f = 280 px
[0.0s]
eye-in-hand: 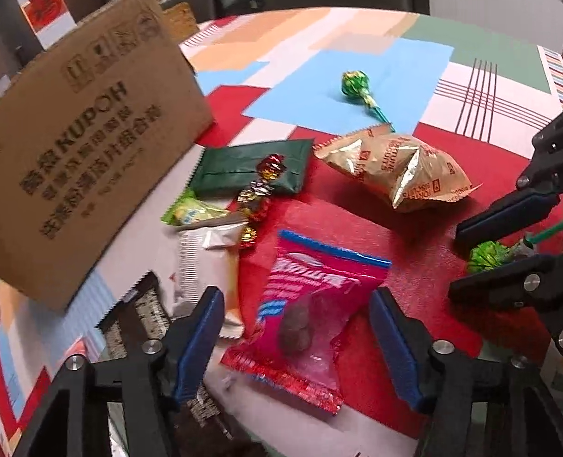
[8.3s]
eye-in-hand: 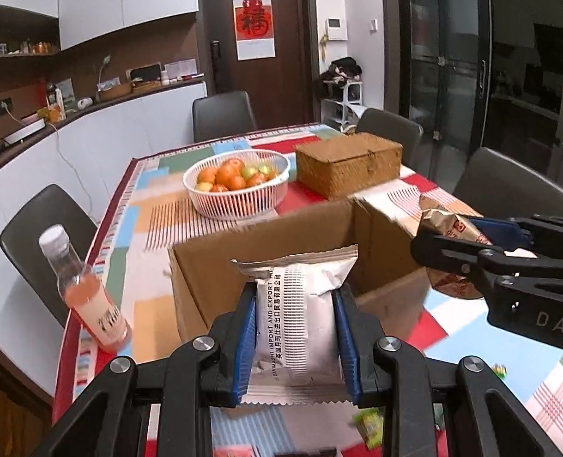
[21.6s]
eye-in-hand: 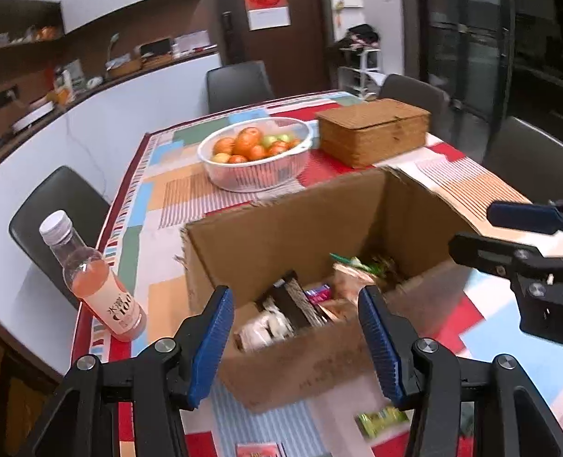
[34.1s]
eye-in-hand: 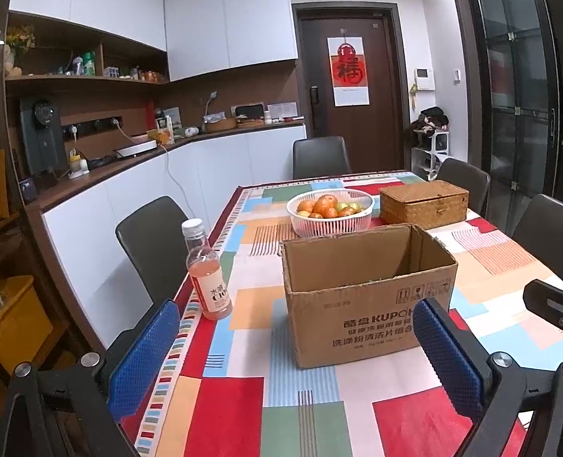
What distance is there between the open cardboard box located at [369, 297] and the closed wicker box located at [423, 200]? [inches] 19 inches
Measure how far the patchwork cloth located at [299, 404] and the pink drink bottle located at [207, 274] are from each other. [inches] 11 inches
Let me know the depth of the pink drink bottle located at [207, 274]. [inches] 19 inches
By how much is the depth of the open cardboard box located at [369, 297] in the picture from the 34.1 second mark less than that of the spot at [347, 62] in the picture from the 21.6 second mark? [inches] 66 inches
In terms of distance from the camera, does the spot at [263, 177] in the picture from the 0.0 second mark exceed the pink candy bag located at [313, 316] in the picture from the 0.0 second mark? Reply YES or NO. YES
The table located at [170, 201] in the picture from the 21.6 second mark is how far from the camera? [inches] 23 inches
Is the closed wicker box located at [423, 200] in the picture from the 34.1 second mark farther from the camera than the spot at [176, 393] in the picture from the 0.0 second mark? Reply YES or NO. YES
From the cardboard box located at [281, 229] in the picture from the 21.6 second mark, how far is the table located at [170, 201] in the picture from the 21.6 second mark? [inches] 15 inches
